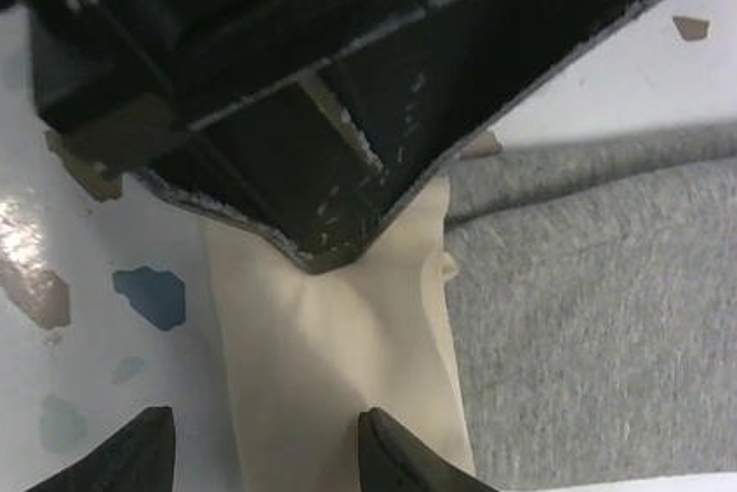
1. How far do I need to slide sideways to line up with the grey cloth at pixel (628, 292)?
right: 3.7 inches
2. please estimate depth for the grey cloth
6.9 inches
